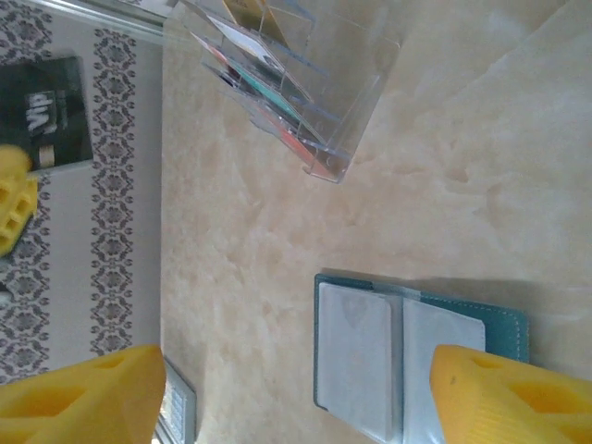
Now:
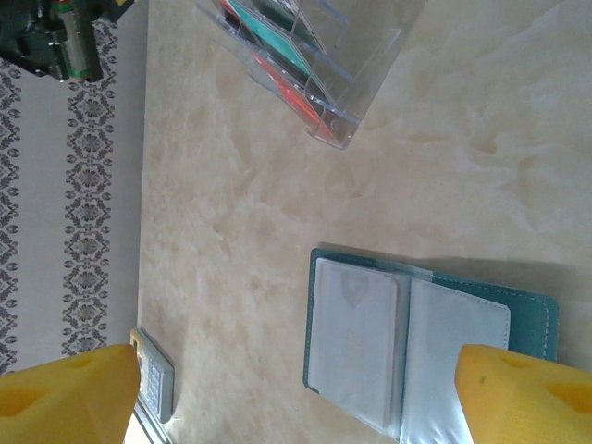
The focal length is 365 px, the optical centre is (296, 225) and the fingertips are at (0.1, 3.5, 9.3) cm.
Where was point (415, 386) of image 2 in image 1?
[413, 400]
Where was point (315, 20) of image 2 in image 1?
[301, 77]
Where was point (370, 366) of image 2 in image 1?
[371, 383]
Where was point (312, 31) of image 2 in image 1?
[298, 86]
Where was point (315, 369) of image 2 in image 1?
[324, 388]
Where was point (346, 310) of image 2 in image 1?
[348, 330]
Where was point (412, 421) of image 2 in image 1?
[412, 433]
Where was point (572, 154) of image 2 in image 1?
[530, 181]
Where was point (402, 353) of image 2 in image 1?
[399, 369]
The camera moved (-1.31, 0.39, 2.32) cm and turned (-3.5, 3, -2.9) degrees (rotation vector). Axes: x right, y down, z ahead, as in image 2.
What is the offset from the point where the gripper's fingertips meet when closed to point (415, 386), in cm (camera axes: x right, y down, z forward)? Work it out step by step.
Match in image 1: (413, 400)
Lens distortion: small
With the camera's turn undone = (413, 400) rotated by (3.5, -3, 2.9) degrees = (381, 376)
Disparity in x = 381 - 415 = -34 px
Pixels from centre = 381 - 296 = 85 px
Depth = (focal length * move right - pixels from centre * move ahead) / disparity = (365 * (-1.31) - 85 * 2.32) / (-34) = (-478.15 - 197.2) / (-34) = -675.35 / (-34) = 19.9 cm
Right of the camera = (x - centre x) * depth / focal length = (415 - 296) * 19.9 / 365 = 6.5 cm
Down from the camera = (y - centre y) * depth / focal length = (386 - 225) * 19.9 / 365 = 8.8 cm
From the fingertips = (right, down, depth) - fingertips = (6.5, 8.8, 19.9) - (0.1, 3.5, 9.3) = (6.4, 5.3, 10.6) cm
Between the fingers? no
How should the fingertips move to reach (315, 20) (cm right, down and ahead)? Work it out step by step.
Match in image 1: (301, 77)
Lens distortion: small
With the camera's turn undone = (301, 77) rotated by (3.5, -3, 2.9) degrees = (290, 50)
Disparity in y = 50 - 20 = 30 px
Pixels from centre = 50 - 225 = -175 px
Depth = (focal length * move down - pixels from centre * move ahead) / disparity = (365 * 0.39 - (-175) * 2.32) / 30 = (142.35 - (-406)) / 30 = 548.35 / 30 = 18.3 cm
Right of the camera = (x - centre x) * depth / focal length = (315 - 296) * 18.3 / 365 = 1.0 cm
Down from the camera = (y - centre y) * depth / focal length = (20 - 225) * 18.3 / 365 = -10.3 cm
From the fingertips = (right, down, depth) - fingertips = (1.0, -10.3, 18.3) - (0.1, 3.5, 9.3) = (0.9, -13.8, 9.0) cm
Between the fingers? no
